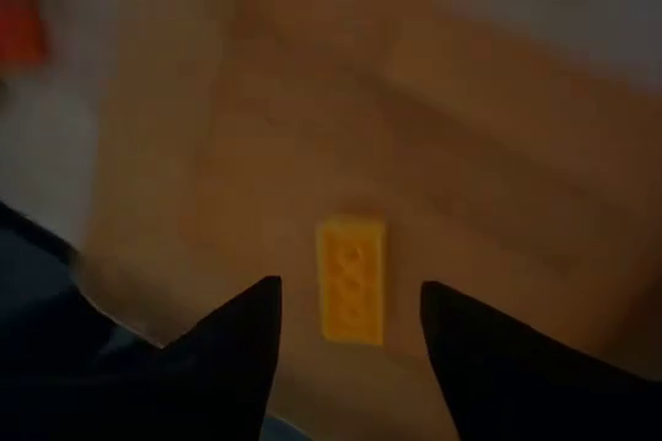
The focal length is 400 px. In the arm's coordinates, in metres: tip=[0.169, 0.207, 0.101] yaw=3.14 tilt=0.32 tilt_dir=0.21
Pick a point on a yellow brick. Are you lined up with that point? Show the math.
Yellow brick: pixel (351, 281)
Spot straight below the gripper: (405, 176)
Offset right in the picture ≈ -0.019 m
Offset up in the picture ≈ -0.050 m
Picture right, in the arm's axes = (cos(yaw), sin(yaw)) = (cos(3.14), sin(3.14)) = (-1.000, 0.002)
Picture up, in the arm's axes = (-sin(yaw), cos(yaw)) = (-0.002, -1.000)
Move = offset right · picture right + offset up · picture up = -0.019 · (-1.000, 0.002) + (-0.050) · (-0.002, -1.000) = (0.019, 0.050) m
Target = tip + move = (0.169, 0.207) + (0.019, 0.050) = (0.188, 0.257) m
Distance to move = √(0.019² + 0.050²) = 0.053 m
Lined up (within 0.02 m)? 0.053 ≥ 0.02, so no
